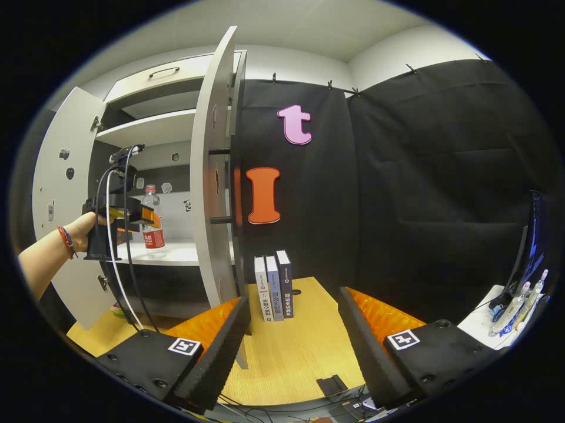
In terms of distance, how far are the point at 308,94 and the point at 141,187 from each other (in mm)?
1007

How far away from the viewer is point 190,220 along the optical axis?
644mm

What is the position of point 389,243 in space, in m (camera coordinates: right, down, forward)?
(0.531, 0.179, 0.813)

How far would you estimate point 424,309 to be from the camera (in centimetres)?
58.6

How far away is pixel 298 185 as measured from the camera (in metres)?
0.89

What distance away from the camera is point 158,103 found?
47.1 cm

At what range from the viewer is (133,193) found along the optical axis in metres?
0.58

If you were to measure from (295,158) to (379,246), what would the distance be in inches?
26.06

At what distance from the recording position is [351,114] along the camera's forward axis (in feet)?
3.12

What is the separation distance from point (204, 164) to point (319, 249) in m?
0.84

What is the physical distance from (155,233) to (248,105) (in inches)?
31.76

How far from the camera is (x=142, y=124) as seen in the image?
0.37 meters

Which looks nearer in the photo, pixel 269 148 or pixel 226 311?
pixel 226 311

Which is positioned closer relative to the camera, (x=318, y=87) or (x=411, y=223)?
(x=411, y=223)

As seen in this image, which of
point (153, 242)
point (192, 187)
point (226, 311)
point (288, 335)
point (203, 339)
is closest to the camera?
point (203, 339)

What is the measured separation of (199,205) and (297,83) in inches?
43.46

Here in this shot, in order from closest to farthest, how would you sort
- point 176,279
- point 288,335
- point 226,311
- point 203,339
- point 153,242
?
point 203,339, point 226,311, point 153,242, point 288,335, point 176,279

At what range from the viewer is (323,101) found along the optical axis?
2.951 feet

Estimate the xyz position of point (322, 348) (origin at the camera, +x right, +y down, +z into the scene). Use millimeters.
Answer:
(115, 456, 402)

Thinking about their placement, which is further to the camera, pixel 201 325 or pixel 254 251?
pixel 254 251

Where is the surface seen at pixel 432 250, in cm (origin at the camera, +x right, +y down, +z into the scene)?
(65.9, 19.0, 61.1)

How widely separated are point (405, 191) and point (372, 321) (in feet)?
2.79

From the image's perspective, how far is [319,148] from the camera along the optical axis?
0.90m
